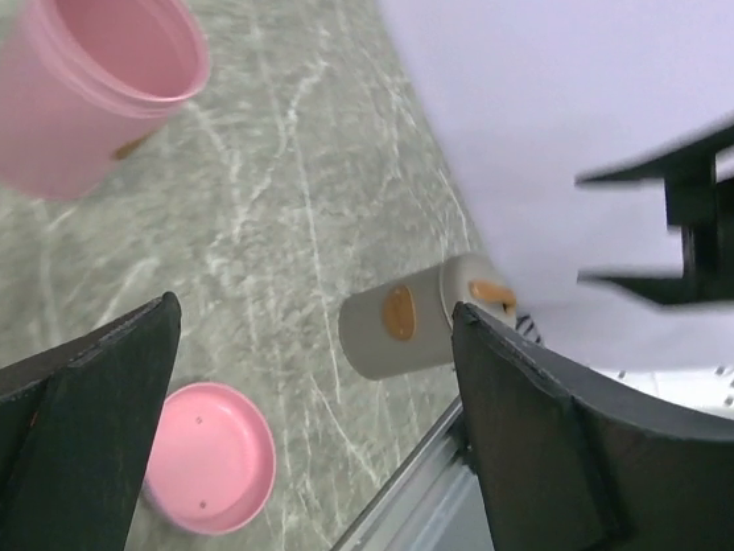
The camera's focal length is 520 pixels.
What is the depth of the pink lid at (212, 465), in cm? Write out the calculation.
Physical span: about 10.8 cm
Opposite edges: (196, 531), (232, 389)
Span in pixels = sqrt((232 - 196)^2 + (531 - 389)^2) = 146 px
Distance from the camera = focal length * physical span / span in pixels = 520 * 10.8 / 146 = 38.5 cm
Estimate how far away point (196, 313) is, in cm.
45.9
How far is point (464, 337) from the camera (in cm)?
13.5
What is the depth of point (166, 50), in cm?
36.6
